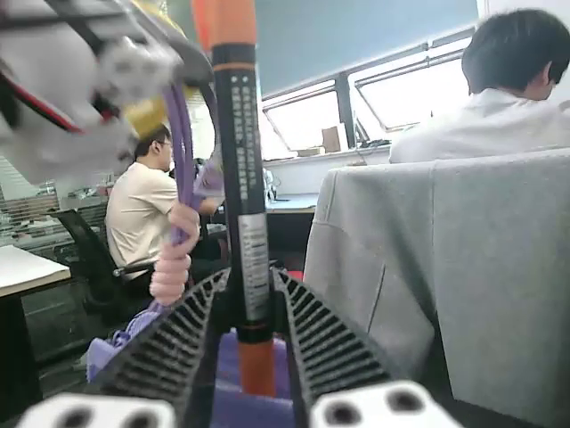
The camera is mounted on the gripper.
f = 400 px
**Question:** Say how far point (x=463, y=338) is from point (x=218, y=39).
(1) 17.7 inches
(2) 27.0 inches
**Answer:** 1

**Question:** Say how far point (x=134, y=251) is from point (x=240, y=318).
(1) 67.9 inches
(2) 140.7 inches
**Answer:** 1

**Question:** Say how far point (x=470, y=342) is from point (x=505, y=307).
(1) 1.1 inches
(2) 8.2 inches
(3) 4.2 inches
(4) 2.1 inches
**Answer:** 4

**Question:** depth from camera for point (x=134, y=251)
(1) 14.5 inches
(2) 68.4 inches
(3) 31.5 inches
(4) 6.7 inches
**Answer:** 2

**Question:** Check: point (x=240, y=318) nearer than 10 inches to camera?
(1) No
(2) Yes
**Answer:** 2

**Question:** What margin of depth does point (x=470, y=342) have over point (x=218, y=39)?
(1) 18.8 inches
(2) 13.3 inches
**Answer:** 2

